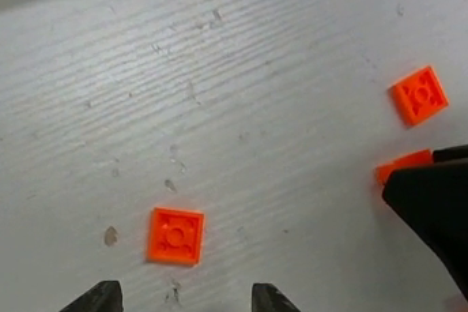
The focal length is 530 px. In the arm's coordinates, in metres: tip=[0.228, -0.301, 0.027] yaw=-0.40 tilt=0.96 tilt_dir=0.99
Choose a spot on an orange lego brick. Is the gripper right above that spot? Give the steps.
Orange lego brick: at (176, 229)
Where the gripper would land: (180, 290)
Offset right in the image ≈ -0.002 m
Offset up in the image ≈ 0.020 m
Image right, in the arm's axes = (cos(yaw), sin(yaw)) = (cos(-0.40), sin(-0.40)) = (0.921, -0.389)
Image up, in the arm's axes = (-sin(yaw), cos(yaw)) = (0.389, 0.921)
Move = offset right · image right + offset up · image up = -0.002 · (0.921, -0.389) + 0.020 · (0.389, 0.921) = (0.006, 0.019) m
Goal = tip + move = (0.228, -0.301) + (0.006, 0.019) = (0.234, -0.282) m
Length of the move = √(0.006² + 0.019²) = 0.01992 m
Lined up (within 0.02 m)? 0.01992 < 0.02, so yes
